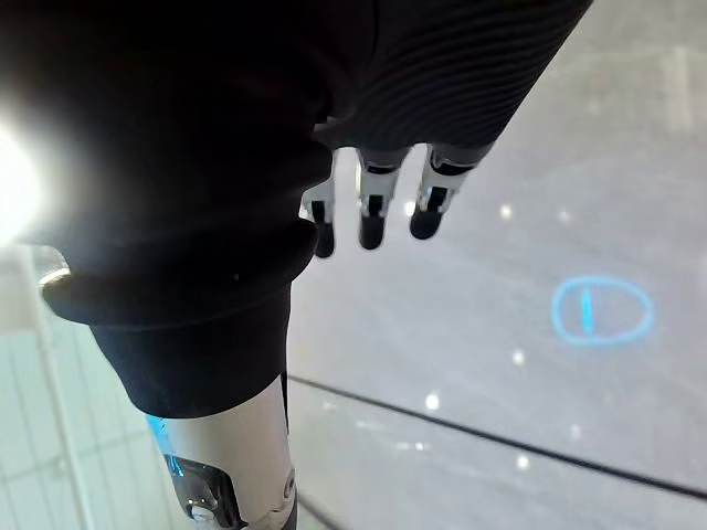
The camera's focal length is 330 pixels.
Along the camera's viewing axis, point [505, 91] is 73 millimeters out.
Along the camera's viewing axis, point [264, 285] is 64 millimeters out.
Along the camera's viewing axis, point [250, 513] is 103 millimeters out.
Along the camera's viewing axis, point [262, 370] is 80 millimeters out.
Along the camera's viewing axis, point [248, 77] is 48 millimeters out.
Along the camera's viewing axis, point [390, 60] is 62 millimeters out.
